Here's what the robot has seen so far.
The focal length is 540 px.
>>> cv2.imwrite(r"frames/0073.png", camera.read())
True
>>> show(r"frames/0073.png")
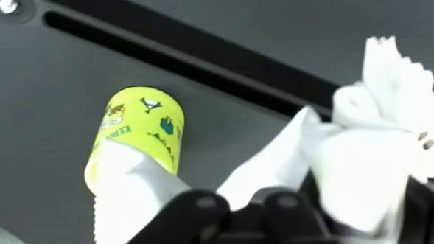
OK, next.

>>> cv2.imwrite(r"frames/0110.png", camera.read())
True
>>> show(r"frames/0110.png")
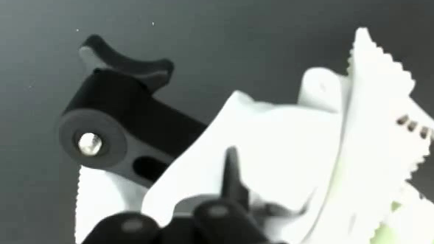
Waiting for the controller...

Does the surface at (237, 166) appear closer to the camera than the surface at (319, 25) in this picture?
Yes.
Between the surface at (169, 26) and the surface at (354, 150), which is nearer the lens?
surface at (354, 150)
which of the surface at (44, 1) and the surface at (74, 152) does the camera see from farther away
surface at (44, 1)
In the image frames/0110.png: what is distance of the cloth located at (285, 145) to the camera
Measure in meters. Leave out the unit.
0.158
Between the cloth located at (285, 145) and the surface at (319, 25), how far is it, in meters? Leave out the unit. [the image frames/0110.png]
0.255
